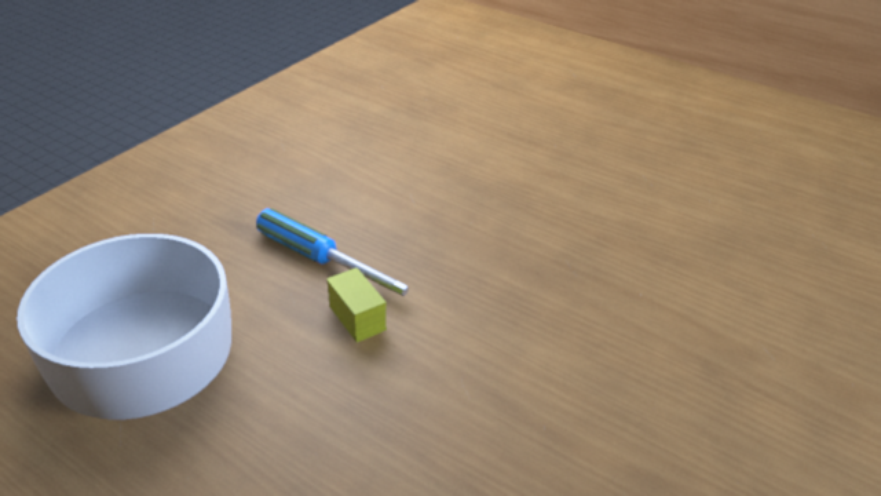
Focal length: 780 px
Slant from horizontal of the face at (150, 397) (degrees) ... 84
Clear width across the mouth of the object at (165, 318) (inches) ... 4.6
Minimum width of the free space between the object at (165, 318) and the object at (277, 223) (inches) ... 2.9
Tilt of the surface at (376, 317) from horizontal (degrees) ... 90
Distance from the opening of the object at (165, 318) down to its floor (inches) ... 1.9
